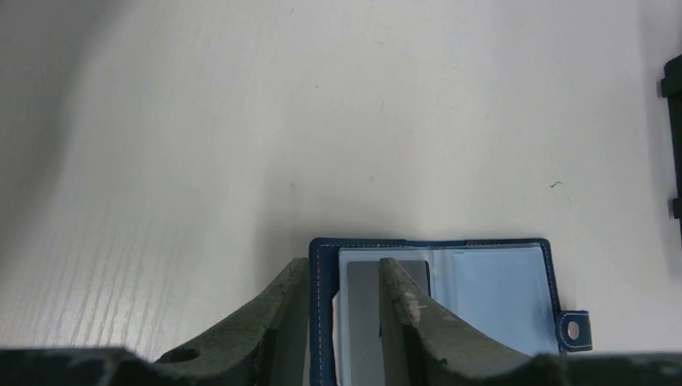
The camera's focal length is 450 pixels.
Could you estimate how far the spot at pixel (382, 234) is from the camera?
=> Roughly 23.7 centimeters.
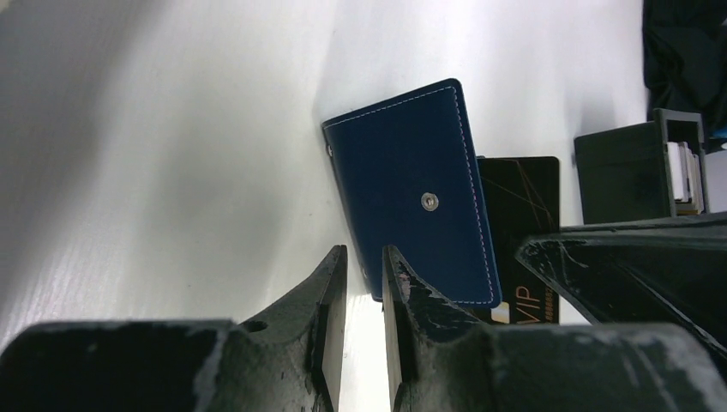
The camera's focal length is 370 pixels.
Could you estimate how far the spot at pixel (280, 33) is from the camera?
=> Roughly 19.7 centimeters.
